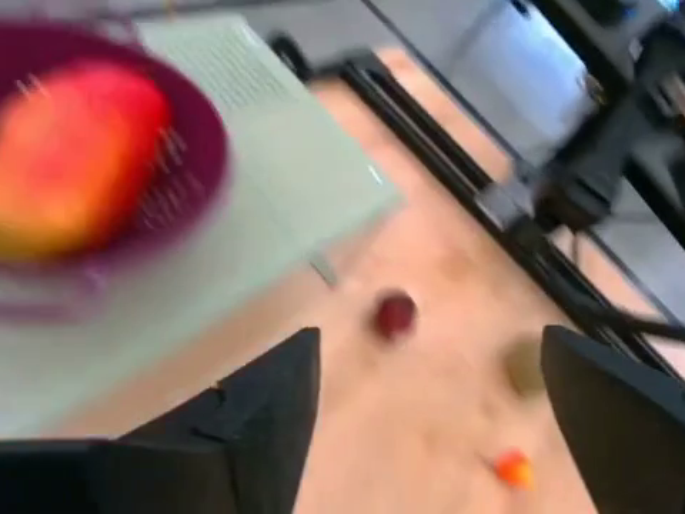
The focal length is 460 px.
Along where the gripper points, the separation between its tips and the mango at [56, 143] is 110 millimeters.
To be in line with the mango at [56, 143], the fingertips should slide 156 millimeters to the left.
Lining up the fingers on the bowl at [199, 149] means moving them 112 millimeters to the left and 28 millimeters up.
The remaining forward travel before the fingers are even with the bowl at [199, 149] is 158 millimeters.
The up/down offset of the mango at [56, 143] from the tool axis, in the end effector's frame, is 36 millimeters up.
